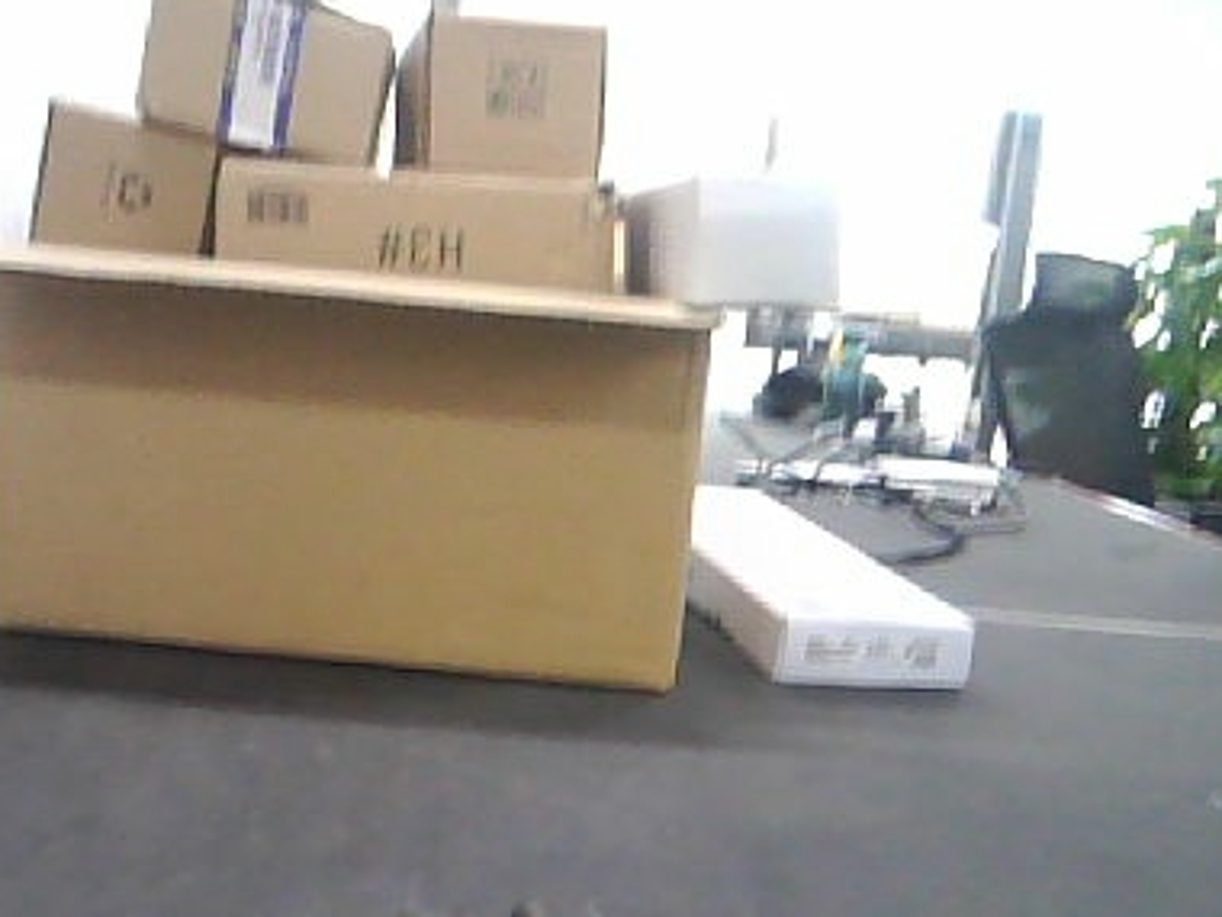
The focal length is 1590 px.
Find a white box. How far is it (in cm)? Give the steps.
Position in the image: (725, 242)
Edges: (731, 178), (731, 307)
Apparent size = 307 - 178 = 129 px
Real size: about 6.9 cm
Distance from the camera = focal length * real size / apparent size = 1590 * 6.9 / 129 = 85.0 cm
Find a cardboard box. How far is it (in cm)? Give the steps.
Position in the image: (255, 65)
Edges: (147, 48), (388, 88)
Apparent size = sqrt((388 - 147)^2 + (88 - 48)^2) = 244 px
Real size: about 15.1 cm
Distance from the camera = focal length * real size / apparent size = 1590 * 15.1 / 244 = 98.4 cm
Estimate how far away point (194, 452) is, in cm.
97.9
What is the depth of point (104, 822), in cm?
71.8
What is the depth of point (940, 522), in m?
1.822
